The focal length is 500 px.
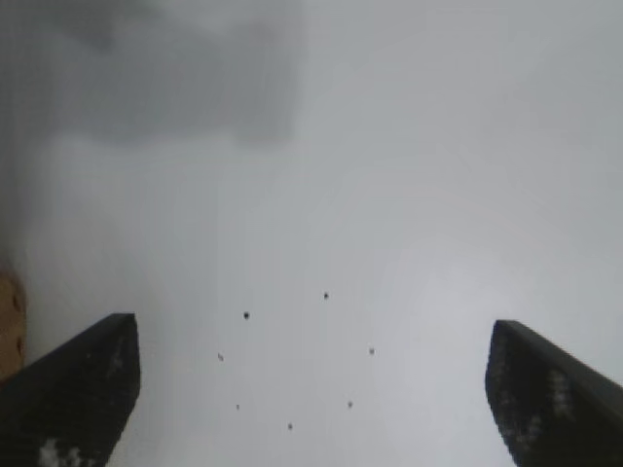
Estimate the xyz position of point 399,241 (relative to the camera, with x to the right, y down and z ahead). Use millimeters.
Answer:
(45, 11, 279)

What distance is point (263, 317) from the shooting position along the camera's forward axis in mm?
286

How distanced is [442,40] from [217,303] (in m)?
0.186

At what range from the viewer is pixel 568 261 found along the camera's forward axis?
282 mm

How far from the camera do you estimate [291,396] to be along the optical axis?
0.294m

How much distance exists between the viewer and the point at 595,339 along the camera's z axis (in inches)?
11.44

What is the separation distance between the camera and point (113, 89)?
0.263 meters

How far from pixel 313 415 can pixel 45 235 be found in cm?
18.5

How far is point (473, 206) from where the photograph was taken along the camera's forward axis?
27.6cm

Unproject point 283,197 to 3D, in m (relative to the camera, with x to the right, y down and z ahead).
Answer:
(-0.020, -0.013, 0.274)

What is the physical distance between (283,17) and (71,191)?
0.146 metres

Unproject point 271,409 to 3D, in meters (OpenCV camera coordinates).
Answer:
(-0.029, 0.111, 0.295)

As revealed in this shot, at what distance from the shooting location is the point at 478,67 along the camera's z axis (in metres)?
0.263

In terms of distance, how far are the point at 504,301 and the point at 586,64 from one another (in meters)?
0.133

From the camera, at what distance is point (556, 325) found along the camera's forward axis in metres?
0.289

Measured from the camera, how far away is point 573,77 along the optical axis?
264 mm

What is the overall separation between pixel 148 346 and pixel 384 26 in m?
0.217

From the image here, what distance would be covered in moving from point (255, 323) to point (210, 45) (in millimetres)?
153
